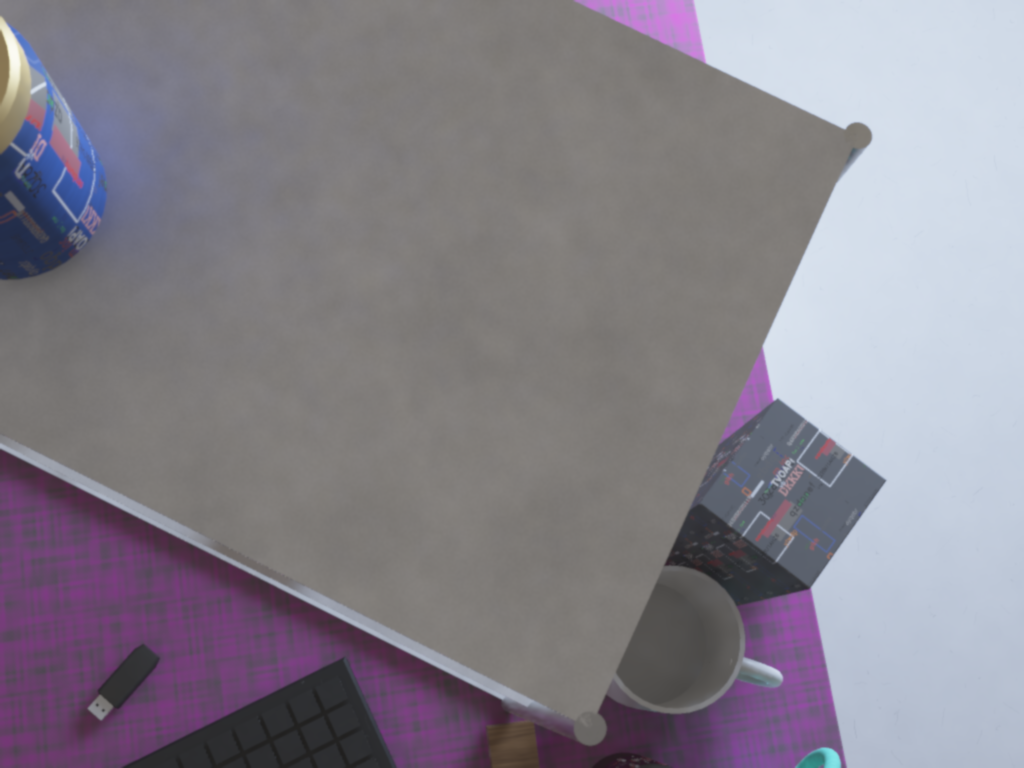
Comparing the box near (x=773, y=507) and the plug near (x=124, y=681), the smaller distance from the camera belongs to the box.
The distance from the plug near (x=124, y=681) to the mug near (x=686, y=648) is 37 centimeters.
The box near (x=773, y=507) and the spot at (x=833, y=412) are 105 centimeters apart.
